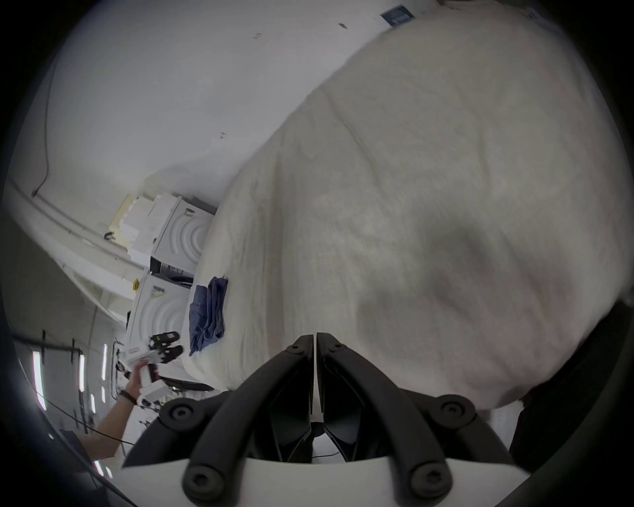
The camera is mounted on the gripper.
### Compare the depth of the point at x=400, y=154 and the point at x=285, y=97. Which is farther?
the point at x=285, y=97

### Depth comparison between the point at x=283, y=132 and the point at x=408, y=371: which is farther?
the point at x=283, y=132

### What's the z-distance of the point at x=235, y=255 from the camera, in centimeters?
46.1 cm

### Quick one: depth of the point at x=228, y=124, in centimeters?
90.9 cm

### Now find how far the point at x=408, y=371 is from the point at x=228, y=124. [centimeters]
135.4 cm

